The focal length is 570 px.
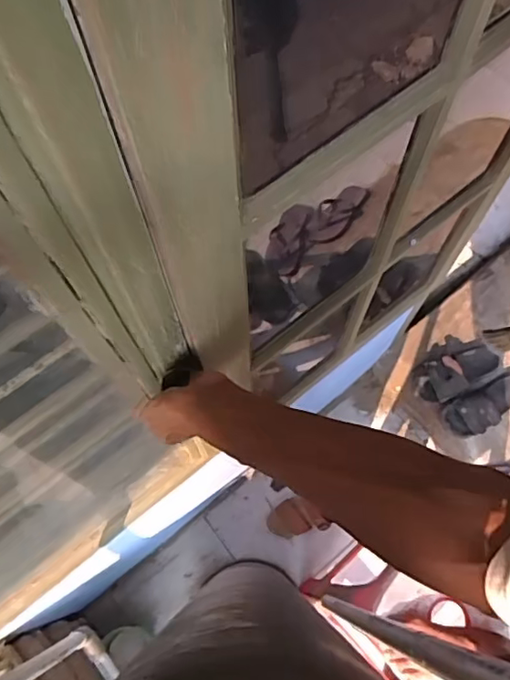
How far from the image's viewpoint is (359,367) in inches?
66.64

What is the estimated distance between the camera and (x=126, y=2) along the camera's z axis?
0.684 feet

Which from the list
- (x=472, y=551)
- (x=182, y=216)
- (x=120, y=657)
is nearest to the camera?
(x=472, y=551)

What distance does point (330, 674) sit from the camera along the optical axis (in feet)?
0.874

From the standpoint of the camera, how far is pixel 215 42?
253mm

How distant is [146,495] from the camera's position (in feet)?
3.412

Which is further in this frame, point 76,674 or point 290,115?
point 290,115

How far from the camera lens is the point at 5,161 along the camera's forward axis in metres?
0.257

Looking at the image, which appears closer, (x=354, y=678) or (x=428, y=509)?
(x=354, y=678)

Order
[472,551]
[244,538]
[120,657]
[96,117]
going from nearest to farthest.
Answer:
[96,117] < [472,551] < [120,657] < [244,538]

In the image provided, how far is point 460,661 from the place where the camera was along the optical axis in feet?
1.226

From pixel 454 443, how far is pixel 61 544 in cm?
106.3

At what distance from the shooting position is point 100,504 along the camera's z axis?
92.1cm

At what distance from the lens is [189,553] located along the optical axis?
1.523 m

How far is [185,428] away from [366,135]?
0.905ft

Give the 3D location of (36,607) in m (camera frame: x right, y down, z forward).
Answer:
(-0.418, 0.513, 1.099)

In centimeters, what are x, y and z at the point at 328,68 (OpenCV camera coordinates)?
(29.6, -108.8, 227.6)

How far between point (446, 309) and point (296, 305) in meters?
0.460

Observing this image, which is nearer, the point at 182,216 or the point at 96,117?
the point at 96,117

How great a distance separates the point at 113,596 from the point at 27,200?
146.3 centimetres

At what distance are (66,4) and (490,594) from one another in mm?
322

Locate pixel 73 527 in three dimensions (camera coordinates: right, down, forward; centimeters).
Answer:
(-29.5, 30.4, 93.1)

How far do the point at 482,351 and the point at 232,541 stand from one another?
874mm
